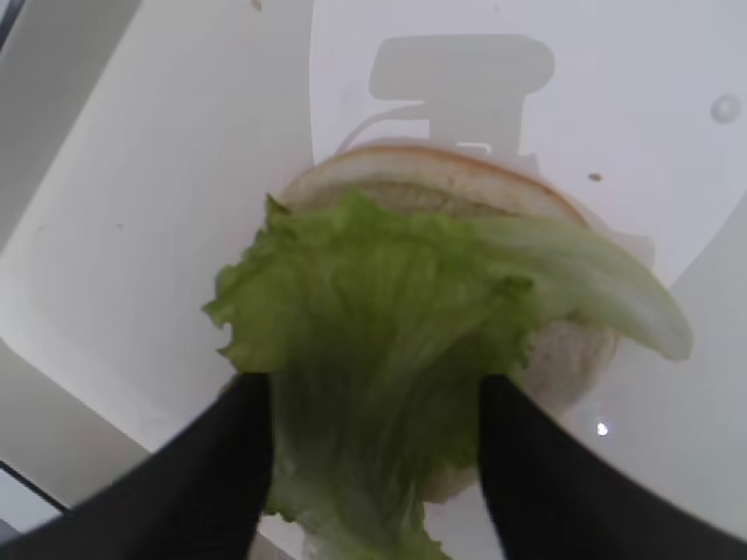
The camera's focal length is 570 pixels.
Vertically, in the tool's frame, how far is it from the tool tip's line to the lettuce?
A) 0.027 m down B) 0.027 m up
B)
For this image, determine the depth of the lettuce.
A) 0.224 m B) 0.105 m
B)
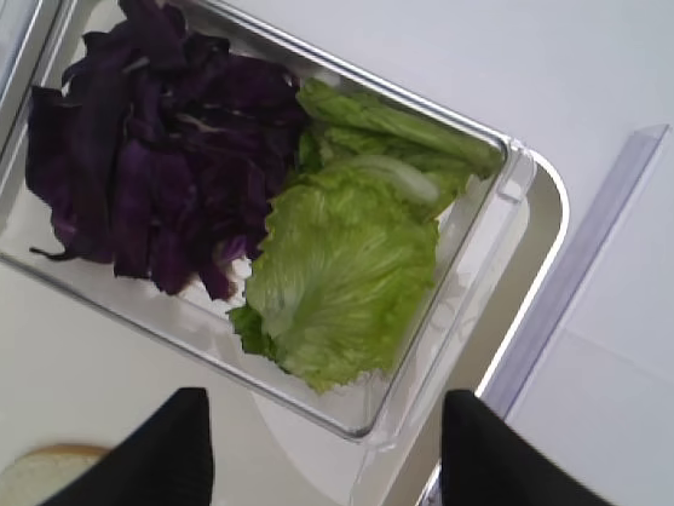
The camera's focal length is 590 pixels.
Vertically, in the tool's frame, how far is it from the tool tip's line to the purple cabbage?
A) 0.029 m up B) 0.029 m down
A)
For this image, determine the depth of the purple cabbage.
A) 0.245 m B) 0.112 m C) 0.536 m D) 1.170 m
A)
